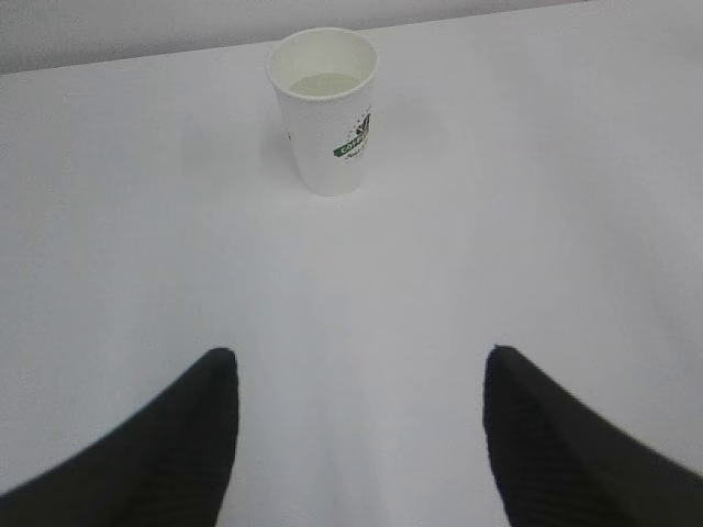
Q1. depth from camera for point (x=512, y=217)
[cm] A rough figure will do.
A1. 46 centimetres.

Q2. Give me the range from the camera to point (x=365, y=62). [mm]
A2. 425 millimetres.

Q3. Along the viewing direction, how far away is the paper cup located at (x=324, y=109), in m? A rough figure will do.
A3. 0.39 metres.

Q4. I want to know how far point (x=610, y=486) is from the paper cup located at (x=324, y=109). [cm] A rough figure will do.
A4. 35 centimetres.

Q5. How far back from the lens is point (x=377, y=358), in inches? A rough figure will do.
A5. 15 inches.

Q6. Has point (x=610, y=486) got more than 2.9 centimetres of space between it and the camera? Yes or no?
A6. Yes.

